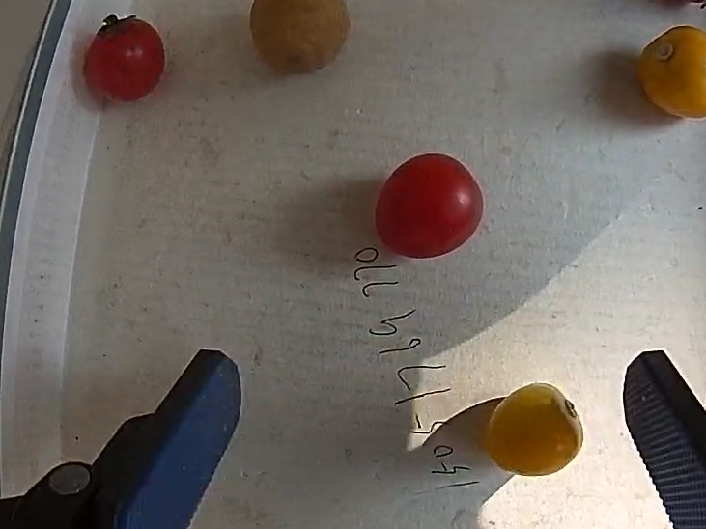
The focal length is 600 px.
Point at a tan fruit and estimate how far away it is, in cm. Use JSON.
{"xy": [299, 20], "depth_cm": 13.1}
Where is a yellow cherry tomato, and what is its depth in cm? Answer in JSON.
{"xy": [686, 77], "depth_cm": 13.4}
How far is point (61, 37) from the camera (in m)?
0.125
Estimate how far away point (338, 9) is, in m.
0.138
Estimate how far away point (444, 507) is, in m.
0.132
